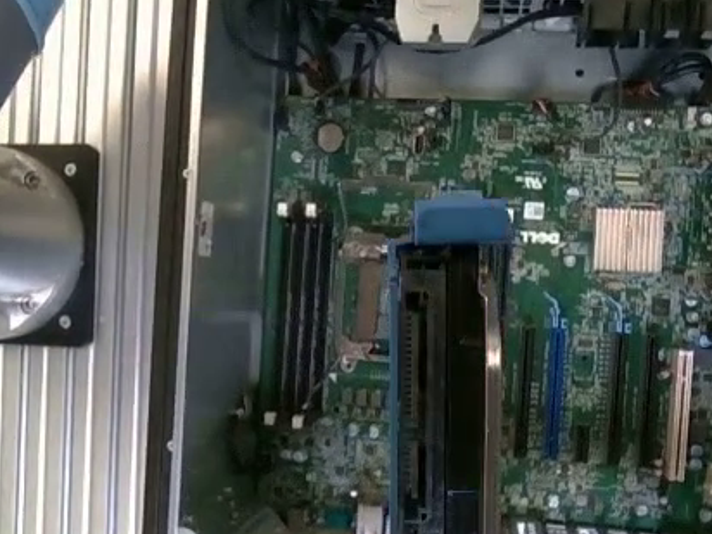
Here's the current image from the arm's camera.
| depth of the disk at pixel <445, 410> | 110 mm |
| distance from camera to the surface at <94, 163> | 547 mm |
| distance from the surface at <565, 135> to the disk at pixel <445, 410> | 399 mm |
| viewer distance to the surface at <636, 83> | 464 mm |
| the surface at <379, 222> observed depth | 489 mm |
